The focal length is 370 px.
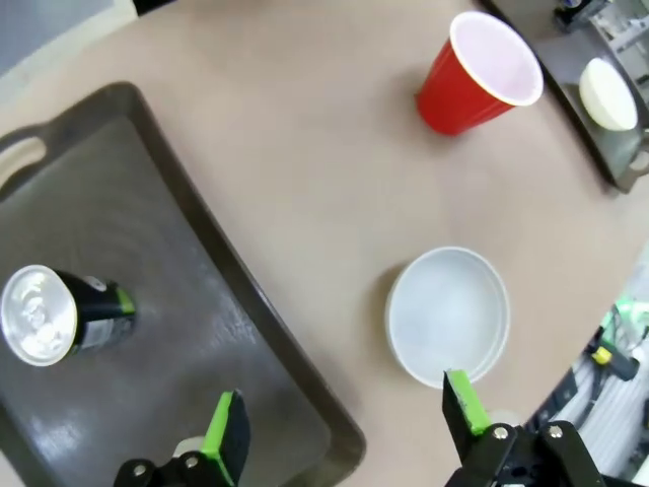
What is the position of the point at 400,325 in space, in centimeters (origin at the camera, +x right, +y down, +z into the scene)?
(6.3, 5.7, 33.0)

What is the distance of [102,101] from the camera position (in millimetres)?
245

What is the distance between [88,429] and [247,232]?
22.6 cm

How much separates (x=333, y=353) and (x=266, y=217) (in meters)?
0.13

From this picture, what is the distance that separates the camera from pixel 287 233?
1.003 feet

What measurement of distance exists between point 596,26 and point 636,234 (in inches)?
17.33

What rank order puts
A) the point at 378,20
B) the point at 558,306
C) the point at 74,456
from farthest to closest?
the point at 558,306
the point at 378,20
the point at 74,456

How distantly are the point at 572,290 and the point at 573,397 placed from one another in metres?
0.34

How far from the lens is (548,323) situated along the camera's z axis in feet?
1.28

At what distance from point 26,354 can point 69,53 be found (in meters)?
0.29

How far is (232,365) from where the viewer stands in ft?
0.93

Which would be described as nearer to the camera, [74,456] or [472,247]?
[74,456]

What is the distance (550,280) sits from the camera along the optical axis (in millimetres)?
394

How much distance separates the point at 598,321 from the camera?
0.42 meters

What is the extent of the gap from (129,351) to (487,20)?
1.366 feet

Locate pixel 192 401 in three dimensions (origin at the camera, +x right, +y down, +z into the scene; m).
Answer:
(-0.115, 0.113, 0.271)

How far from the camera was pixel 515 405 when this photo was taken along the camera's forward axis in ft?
1.22

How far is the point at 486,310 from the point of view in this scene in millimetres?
344

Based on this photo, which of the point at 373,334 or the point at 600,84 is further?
the point at 600,84

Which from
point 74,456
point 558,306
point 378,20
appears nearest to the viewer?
point 74,456

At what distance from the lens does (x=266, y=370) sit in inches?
11.51

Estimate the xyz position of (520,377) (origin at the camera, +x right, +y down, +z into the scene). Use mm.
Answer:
(221, 134, 375)
